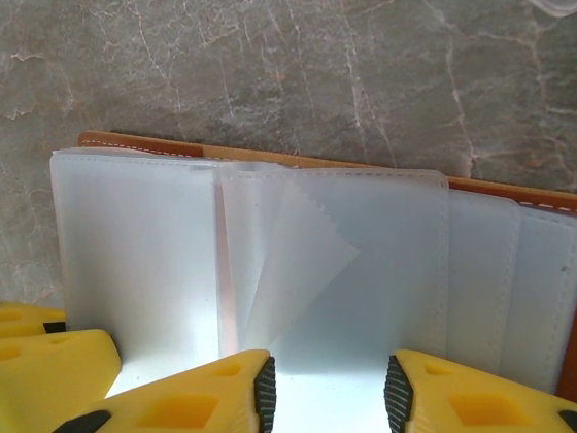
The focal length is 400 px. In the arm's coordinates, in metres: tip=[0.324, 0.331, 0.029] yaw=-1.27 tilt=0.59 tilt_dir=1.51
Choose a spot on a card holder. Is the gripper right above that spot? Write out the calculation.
Card holder: pixel (338, 270)
Going straight down, the gripper lands at: (338, 361)
Error right in the image ≈ 0.000 m
Error up in the image ≈ 0.023 m
Image right, in the arm's axes = (cos(yaw), sin(yaw)) = (cos(-1.27), sin(-1.27)) = (0.296, -0.955)
Image up, in the arm's axes = (-sin(yaw), cos(yaw)) = (0.955, 0.296)
Move = error right × image right + error up × image up = 0.000 × (0.296, -0.955) + 0.023 × (0.955, 0.296) = (0.022, 0.007) m
Target = tip + move = (0.324, 0.331) + (0.022, 0.007) = (0.346, 0.338) m
Length of the move = √(0.022² + 0.007²) = 0.023 m
Lined up (within 0.02 m)? 0.023 ≥ 0.02, so no
